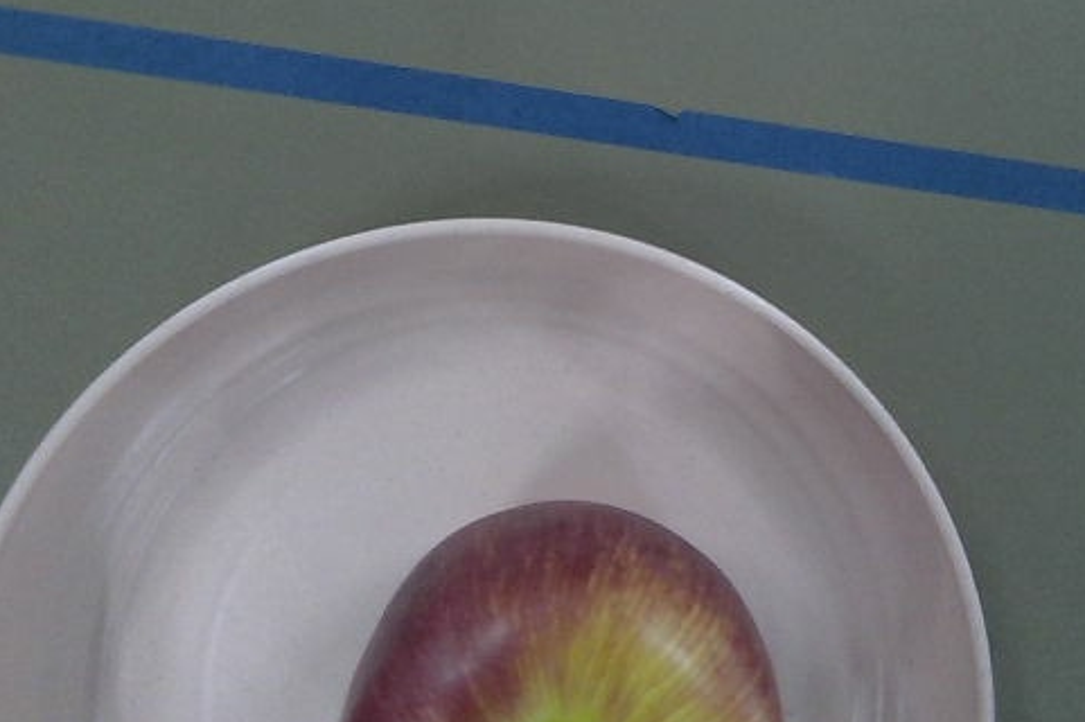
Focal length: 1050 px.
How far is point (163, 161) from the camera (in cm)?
22.1
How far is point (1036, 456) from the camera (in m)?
0.235
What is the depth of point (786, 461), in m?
0.222
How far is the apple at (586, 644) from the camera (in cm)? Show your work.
Actual size ≈ 6.8 cm
Edges: (371, 644), (763, 644)
Apparent size = 763 − 371 = 392 px
Distance from the camera = focal length × actual size ÷ apparent size = 1050 × 6.8 ÷ 392 = 18.2 cm
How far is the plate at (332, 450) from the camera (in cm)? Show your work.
Actual size ≈ 17.6 cm
Edges: (5, 502), (941, 502)
Apparent size = 941 − 5 = 936 px
Distance from the camera = focal length × actual size ÷ apparent size = 1050 × 17.6 ÷ 936 = 19.7 cm
